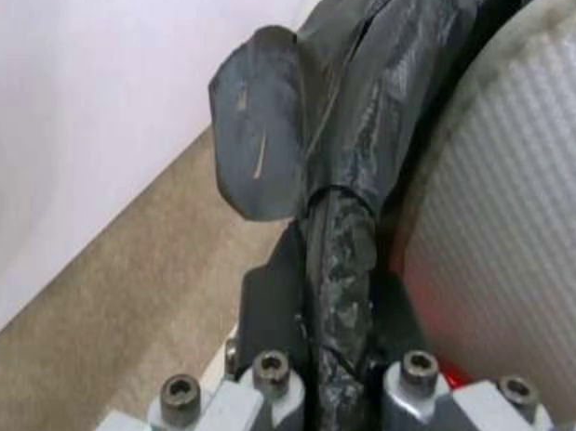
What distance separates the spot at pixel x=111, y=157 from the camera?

24.1 inches

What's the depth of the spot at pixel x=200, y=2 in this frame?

24.5 inches

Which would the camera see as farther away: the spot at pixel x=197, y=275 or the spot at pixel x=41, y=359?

the spot at pixel x=197, y=275

